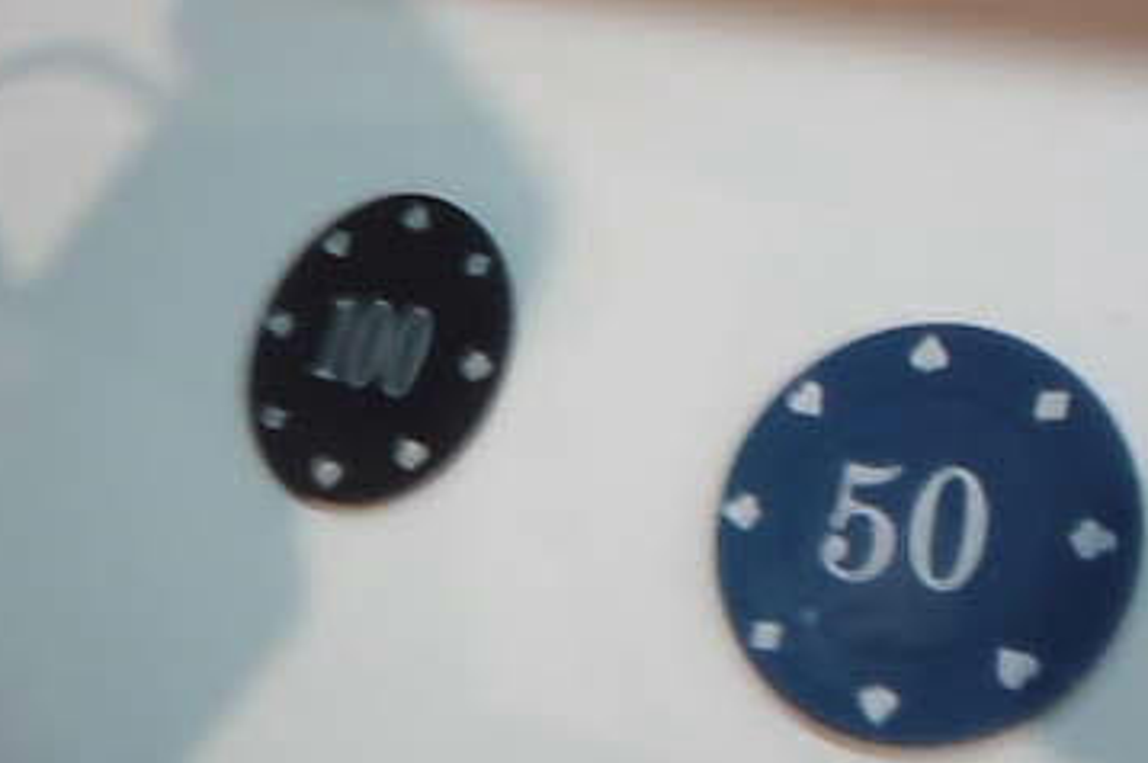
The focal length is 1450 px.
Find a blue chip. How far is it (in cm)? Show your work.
Position in the image: (931, 504)
Edge pixels: (719, 533), (1139, 533)
Size in the image = 1139 - 719 = 420 px
Real size ≈ 3.9 cm
Distance = focal length · real size / size in the image = 1450 · 3.9 / 420 = 13.5 cm
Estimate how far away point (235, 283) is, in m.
0.19
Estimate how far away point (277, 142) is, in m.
0.20
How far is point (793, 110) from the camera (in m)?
0.15
